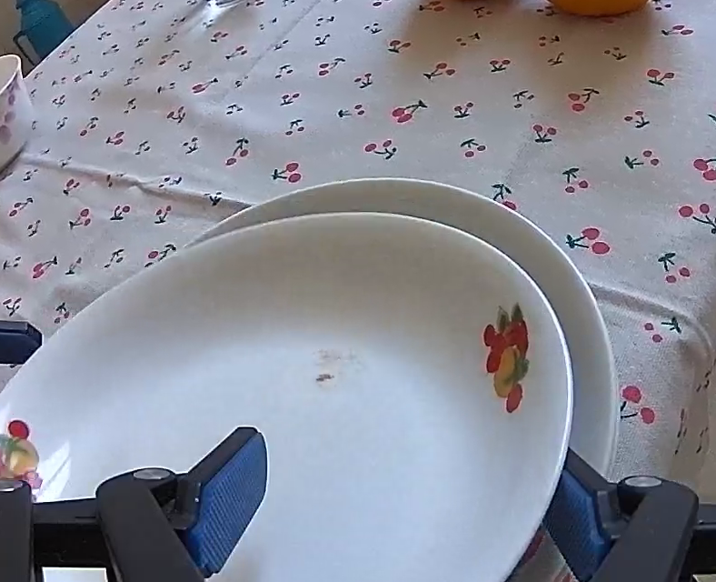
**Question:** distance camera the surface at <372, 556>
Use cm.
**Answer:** Around 14.9 cm

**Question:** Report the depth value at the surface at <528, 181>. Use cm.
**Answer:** Around 27.6 cm

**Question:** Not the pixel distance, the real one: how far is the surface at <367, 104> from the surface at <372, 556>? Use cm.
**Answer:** Around 25.0 cm

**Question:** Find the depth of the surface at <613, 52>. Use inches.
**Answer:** Around 12.4 in

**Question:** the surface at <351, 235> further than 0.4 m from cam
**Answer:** No

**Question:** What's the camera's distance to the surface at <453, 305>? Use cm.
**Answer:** Around 17.5 cm

